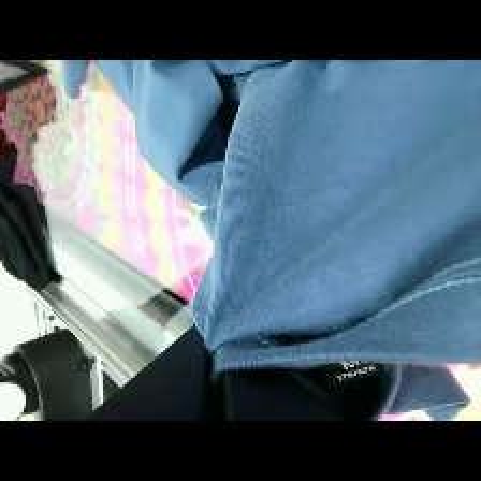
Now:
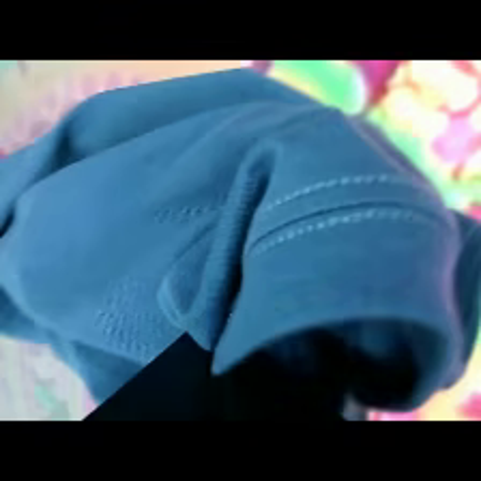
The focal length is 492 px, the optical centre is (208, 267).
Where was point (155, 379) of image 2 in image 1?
on the gripper
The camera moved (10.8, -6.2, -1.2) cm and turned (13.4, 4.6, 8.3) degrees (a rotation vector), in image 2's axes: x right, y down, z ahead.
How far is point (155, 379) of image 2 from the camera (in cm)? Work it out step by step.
Same point in image 1: it moves with the camera, so can't triangulate
Estimated depth ≈ 13.7 cm
